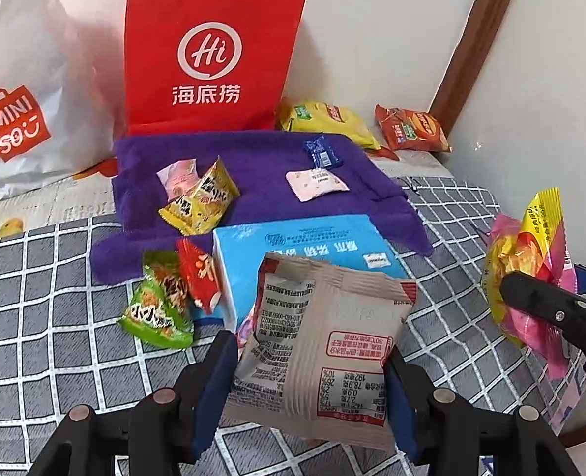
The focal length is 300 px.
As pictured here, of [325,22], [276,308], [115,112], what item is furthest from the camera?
[325,22]

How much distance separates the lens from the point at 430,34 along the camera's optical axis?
51.4 cm

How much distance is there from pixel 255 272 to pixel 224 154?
0.814 ft

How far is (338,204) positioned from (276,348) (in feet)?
1.018

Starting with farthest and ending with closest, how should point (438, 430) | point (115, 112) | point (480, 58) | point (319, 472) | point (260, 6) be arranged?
1. point (480, 58)
2. point (115, 112)
3. point (260, 6)
4. point (319, 472)
5. point (438, 430)

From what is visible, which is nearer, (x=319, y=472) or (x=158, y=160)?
(x=319, y=472)

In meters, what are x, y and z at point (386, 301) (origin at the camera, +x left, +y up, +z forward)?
(-0.033, -0.022, 0.103)

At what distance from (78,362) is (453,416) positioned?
263 millimetres

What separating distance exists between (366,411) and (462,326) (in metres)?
0.276

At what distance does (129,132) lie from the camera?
371 mm

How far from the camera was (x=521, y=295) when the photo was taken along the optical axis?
119 millimetres

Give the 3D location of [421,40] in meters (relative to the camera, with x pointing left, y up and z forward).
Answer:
(-0.276, 0.447, 0.524)

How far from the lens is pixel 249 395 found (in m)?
0.094

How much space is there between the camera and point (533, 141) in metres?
0.471

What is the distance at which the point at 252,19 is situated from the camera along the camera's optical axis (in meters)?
0.316

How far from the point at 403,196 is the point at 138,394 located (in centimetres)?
37.4

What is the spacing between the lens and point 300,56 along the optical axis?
0.491 meters

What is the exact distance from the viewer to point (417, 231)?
360 mm

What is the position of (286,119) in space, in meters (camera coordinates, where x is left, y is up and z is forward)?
(0.012, 0.199, 0.481)

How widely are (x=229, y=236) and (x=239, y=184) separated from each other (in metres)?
0.154

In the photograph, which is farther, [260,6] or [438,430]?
[260,6]

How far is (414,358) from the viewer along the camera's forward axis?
0.260m

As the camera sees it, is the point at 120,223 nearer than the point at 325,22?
Yes
